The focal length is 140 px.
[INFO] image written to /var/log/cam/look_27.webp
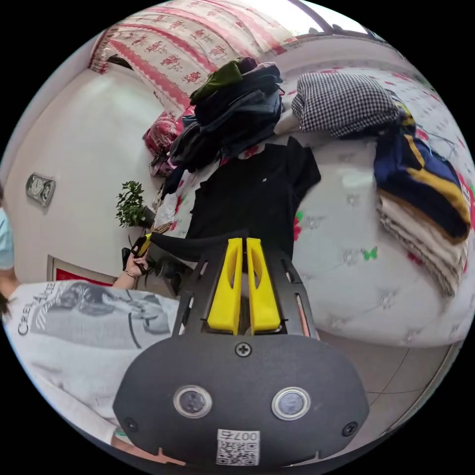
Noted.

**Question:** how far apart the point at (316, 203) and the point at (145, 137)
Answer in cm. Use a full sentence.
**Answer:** The actual distance between the point at (316, 203) and the point at (145, 137) is close to 190.4 cm.

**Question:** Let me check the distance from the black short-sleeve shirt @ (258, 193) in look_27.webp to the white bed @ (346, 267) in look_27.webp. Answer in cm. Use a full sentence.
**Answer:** A string stretched from the black short-sleeve shirt @ (258, 193) in look_27.webp to the white bed @ (346, 267) in look_27.webp would measure 30.7 cm.

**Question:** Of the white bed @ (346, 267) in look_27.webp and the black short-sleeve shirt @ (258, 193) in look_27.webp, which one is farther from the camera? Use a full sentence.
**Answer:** Out of the black short-sleeve shirt @ (258, 193) in look_27.webp and the white bed @ (346, 267) in look_27.webp, the one further from the camera is the black short-sleeve shirt.

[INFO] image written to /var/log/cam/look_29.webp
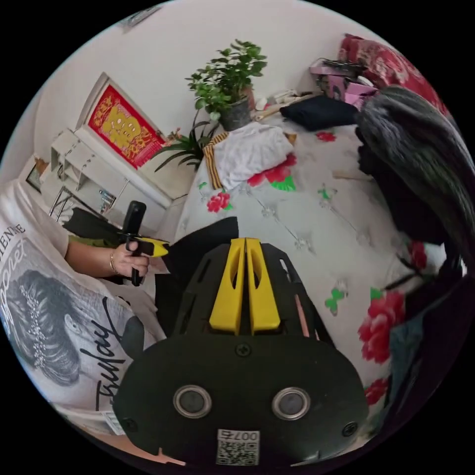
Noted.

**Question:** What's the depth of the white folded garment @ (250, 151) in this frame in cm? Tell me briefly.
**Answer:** The depth of the white folded garment @ (250, 151) is 35.6 cm.

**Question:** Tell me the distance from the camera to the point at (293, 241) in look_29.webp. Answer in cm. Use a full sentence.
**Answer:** The camera sees the point at (293, 241) in look_29.webp at a depth of 27.7 cm.

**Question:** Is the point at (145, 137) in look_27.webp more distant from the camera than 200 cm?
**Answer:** Nope.

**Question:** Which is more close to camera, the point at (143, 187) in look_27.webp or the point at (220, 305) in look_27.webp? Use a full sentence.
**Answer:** Depth-wise, of the point at (143, 187) in look_27.webp and the point at (220, 305) in look_27.webp, the nearer is the point at (220, 305) in look_27.webp.

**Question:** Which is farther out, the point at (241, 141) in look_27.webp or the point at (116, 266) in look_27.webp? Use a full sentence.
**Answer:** Of the point at (241, 141) in look_27.webp and the point at (116, 266) in look_27.webp, the more distant from the viewpoint is the point at (116, 266) in look_27.webp.

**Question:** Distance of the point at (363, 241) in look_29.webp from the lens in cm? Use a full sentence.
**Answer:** Measured from the camera, the point at (363, 241) in look_29.webp is 21.6 cm away.

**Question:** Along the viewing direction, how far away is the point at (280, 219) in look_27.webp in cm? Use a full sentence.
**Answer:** Judging by eye, the point at (280, 219) in look_27.webp is 32.6 cm from the camera.

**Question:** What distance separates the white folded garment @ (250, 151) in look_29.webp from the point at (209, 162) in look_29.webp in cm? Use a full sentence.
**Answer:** A straight line from the white folded garment @ (250, 151) in look_29.webp to the point at (209, 162) in look_29.webp would be 19.6 cm long.

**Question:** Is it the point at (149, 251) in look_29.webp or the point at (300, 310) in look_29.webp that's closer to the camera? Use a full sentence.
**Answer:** Out of the point at (149, 251) in look_29.webp and the point at (300, 310) in look_29.webp, closest to the camera is the point at (300, 310) in look_29.webp.

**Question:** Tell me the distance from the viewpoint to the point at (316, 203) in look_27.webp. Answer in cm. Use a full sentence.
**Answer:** The point at (316, 203) in look_27.webp appears at a camera distance of 28.7 cm.

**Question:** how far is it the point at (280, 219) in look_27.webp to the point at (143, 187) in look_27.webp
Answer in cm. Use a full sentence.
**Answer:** The distance from the point at (280, 219) in look_27.webp to the point at (143, 187) in look_27.webp is 162.6 cm.

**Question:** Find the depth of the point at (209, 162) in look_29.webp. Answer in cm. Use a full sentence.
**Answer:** Looking through the camera, the point at (209, 162) in look_29.webp is about 48.0 cm away.

